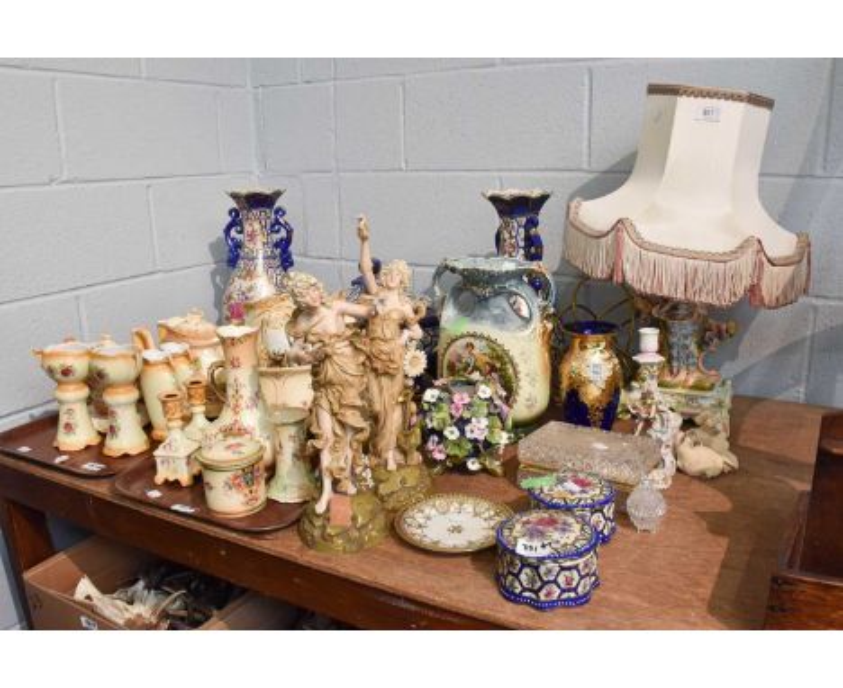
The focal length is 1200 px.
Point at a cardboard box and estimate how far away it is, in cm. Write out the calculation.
Location: (114, 577)
Endpoints: (24, 577), (298, 616)
Apparent span = √((298 - 24)² + (616 - 577)²) = 277 px
Actual span ≈ 52.3 cm
Distance from the camera = focal length · actual span / apparent span = 1200 · 52.3 / 277 = 226.6 cm
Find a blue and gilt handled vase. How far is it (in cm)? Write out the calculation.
Location: (254, 251)
Endpoints: (242, 323), (265, 191)
Apparent span = √((265 - 242)² + (323 - 191)²) = 134 px
Actual span ≈ 27.0 cm
Distance from the camera = focal length · actual span / apparent span = 1200 · 27.0 / 134 = 241.8 cm
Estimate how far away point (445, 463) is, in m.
2.039
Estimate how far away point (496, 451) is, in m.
2.015
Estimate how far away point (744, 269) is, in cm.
198.3
